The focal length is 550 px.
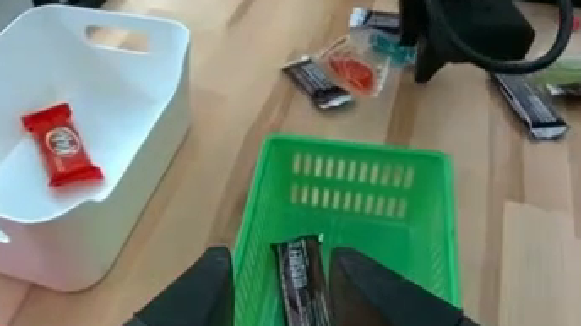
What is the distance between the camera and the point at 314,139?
0.345 meters

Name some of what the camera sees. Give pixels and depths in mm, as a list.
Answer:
- dark bar (299, 293): 318 mm

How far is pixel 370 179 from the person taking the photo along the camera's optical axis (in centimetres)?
35.4

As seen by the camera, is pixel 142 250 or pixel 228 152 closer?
pixel 142 250

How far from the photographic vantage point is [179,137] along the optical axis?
0.411 meters

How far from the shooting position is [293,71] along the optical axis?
480mm

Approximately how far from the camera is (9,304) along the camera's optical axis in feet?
1.038

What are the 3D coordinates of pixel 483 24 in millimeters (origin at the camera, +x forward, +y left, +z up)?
(366, -122, 89)

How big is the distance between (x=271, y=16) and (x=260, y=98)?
0.131 m

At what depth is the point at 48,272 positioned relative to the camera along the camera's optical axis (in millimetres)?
307

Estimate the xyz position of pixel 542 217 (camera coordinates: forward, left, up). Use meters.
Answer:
(0.381, -0.166, -0.036)

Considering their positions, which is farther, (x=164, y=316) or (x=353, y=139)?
(x=353, y=139)

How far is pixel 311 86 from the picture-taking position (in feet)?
1.528

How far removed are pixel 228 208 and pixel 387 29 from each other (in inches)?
10.21

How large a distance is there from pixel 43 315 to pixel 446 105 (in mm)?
340

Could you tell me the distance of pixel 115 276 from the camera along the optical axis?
0.335 metres

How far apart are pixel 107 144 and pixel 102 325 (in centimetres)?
15.2

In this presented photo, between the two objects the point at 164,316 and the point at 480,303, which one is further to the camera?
the point at 480,303
